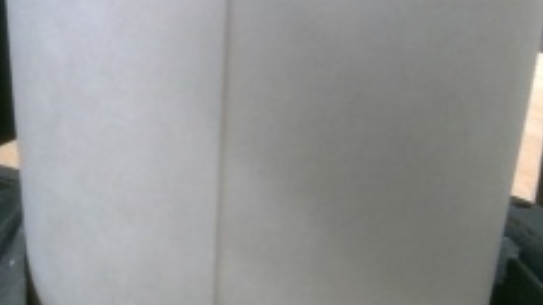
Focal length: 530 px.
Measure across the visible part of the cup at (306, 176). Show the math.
True size ≈ 5.9 cm
Endpoints: (23, 176), (510, 176)
Size in the image = 510 − 23 = 487 px
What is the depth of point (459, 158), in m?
0.05
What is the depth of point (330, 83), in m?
0.05
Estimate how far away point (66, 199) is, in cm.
6.1
